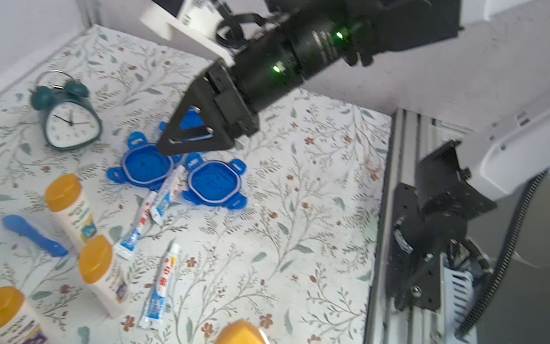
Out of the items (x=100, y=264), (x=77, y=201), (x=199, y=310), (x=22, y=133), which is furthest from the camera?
(x=22, y=133)

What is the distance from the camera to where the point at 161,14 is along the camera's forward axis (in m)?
0.28

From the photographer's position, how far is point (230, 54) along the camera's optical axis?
12.62 inches

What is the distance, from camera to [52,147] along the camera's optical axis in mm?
471

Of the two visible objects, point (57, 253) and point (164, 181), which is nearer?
point (57, 253)

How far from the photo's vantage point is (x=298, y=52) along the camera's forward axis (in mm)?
291

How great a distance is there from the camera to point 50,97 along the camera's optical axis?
0.46 metres

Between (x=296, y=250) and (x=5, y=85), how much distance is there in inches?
24.66

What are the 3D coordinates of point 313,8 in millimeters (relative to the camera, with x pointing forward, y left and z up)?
(288, -30, 127)

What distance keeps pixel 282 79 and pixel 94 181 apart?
0.35 meters

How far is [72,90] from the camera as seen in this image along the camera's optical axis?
1.563 feet

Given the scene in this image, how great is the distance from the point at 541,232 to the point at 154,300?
608 millimetres

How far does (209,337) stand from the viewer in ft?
1.18

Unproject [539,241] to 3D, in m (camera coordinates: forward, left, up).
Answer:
(0.533, -0.416, -0.107)

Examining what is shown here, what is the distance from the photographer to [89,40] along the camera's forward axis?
729mm

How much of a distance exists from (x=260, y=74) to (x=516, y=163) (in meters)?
0.28

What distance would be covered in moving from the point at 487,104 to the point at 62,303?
79.1cm

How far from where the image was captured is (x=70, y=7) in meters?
0.71

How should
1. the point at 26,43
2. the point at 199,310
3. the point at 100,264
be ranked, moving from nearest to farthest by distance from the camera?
the point at 100,264 → the point at 199,310 → the point at 26,43

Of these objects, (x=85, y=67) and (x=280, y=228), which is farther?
(x=85, y=67)

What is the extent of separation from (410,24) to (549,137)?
19.2 cm

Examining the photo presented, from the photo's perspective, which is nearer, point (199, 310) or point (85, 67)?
point (199, 310)

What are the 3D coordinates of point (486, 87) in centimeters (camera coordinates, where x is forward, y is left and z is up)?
(65.8, -39.3, 14.4)
